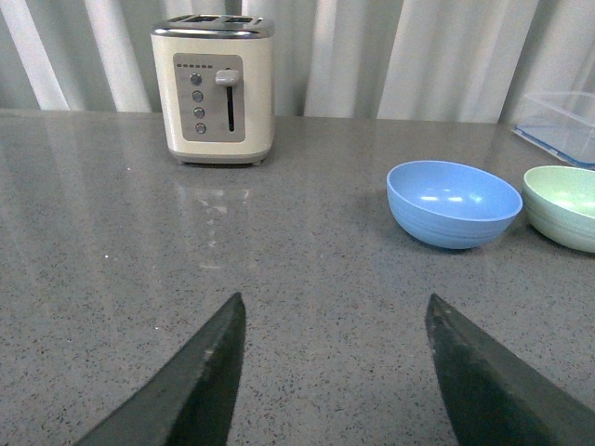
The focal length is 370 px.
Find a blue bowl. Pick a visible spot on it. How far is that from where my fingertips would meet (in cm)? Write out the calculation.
Where the fingertips would meet: at (329, 306), depth: about 10.2 cm
Blue bowl: at (451, 204), depth: about 42.4 cm
Ahead = object depth - fingertip depth = 42.4 - 10.2 = 32.2 cm
Right of the fingertips: about 16.8 cm
Down from the fingertips: about -4.8 cm
Total distance = sqrt(ahead^2 + right^2 + down^2) = sqrt(32.2^2 + 16.8^2 + (-4.8)^2) = 36.6 cm
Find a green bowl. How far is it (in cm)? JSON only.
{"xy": [559, 192], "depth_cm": 44.1}
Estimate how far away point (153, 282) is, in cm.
32.2
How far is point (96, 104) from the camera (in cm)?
77.2
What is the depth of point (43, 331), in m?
0.27
